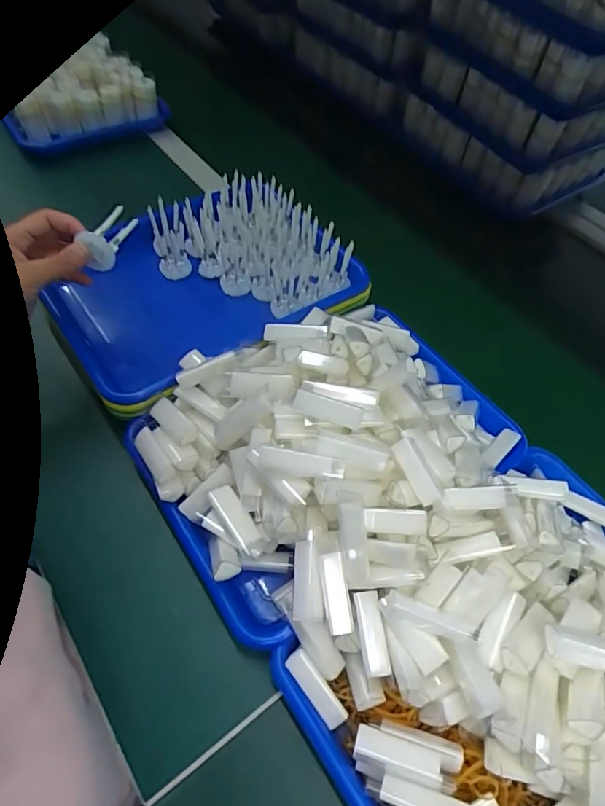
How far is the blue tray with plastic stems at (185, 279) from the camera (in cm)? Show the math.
Edge pixels: (70, 350), (333, 223)
Physical size ≈ 33.2 cm
Size in the image = √((333 - 70)² + (350 - 223)²) = 292 px
Focal length ≈ 480 px
Depth = focal length × physical size / size in the image = 480 × 33.2 / 292 = 54.6 cm
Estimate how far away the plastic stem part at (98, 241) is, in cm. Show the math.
Edge pixels: (87, 259), (138, 223)
Physical size ≈ 6.0 cm
Size in the image = √((138 - 87)² + (259 - 223)²) = 62 px
Depth = focal length × physical size / size in the image = 480 × 6.0 / 62 = 46.5 cm
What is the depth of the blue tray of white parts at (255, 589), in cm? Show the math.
Edge pixels: (193, 571), (490, 401)
Physical size ≈ 31.1 cm
Size in the image = √((490 - 193)² + (571 - 401)²) = 342 px
Depth = focal length × physical size / size in the image = 480 × 31.1 / 342 = 43.6 cm
